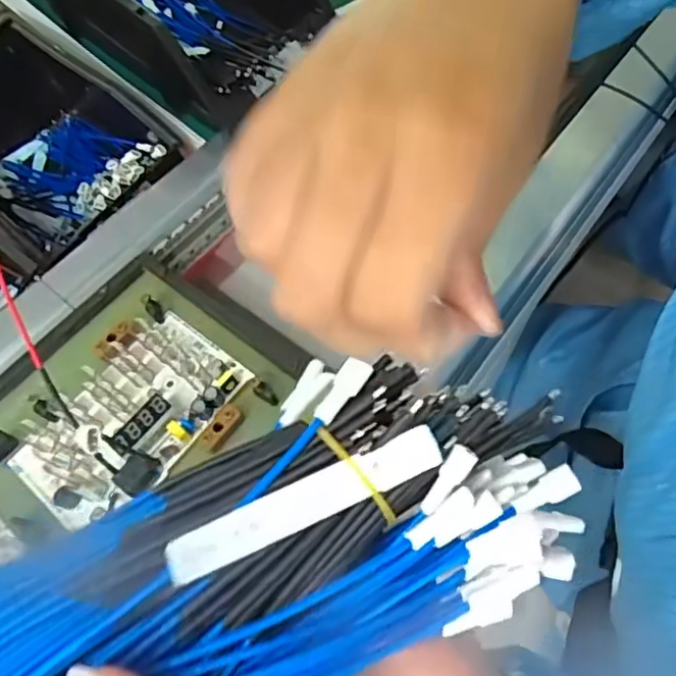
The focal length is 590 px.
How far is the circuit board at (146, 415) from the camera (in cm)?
38.0
